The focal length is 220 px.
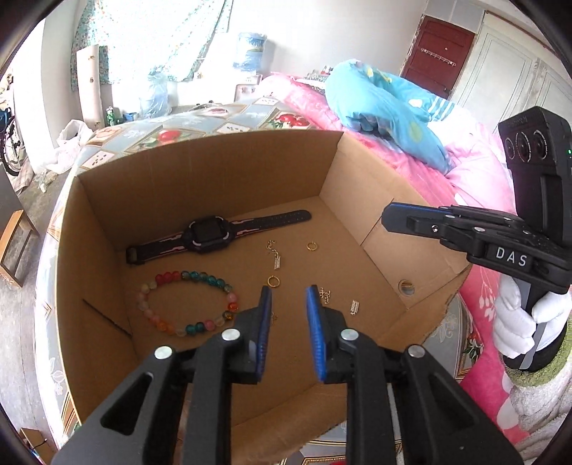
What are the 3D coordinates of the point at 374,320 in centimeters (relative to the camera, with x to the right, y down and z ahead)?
(9.9, 8.9, 22.3)

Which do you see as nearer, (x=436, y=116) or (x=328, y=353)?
(x=328, y=353)

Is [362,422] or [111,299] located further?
[111,299]

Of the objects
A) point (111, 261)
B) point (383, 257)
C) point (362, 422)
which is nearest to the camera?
point (362, 422)

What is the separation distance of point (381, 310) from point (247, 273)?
161 mm

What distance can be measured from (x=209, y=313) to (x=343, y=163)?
0.232 metres

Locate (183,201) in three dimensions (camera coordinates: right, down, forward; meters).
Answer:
(-0.105, -0.040, 0.205)

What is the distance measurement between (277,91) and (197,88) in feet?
4.576

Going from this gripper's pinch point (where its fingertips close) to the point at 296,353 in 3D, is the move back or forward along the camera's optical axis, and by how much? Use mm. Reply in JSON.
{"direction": "forward", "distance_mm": 54}

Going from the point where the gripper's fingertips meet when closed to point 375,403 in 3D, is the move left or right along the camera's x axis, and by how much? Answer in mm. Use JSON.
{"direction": "right", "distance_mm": 25}

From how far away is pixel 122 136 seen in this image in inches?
13.42

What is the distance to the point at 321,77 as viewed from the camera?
65.4cm

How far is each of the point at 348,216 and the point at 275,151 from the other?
0.130 metres

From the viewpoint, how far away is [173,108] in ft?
4.923

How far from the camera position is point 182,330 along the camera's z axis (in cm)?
17.1

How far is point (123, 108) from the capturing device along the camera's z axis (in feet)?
4.047

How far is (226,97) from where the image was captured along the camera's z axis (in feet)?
5.388

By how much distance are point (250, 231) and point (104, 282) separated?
6.60 inches

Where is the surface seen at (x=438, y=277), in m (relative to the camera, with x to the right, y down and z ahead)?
(0.163, 0.039, 0.193)

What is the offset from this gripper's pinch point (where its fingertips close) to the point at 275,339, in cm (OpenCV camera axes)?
(-1.0, 5.6, 5.9)

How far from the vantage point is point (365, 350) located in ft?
0.217

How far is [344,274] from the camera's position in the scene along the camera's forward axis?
0.829 ft

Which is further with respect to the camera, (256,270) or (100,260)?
(256,270)

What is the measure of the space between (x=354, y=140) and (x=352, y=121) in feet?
0.879

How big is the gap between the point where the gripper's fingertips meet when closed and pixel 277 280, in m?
0.098

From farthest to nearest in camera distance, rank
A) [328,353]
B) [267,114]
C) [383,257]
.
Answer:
[267,114], [383,257], [328,353]

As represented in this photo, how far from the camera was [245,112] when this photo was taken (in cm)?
49.6
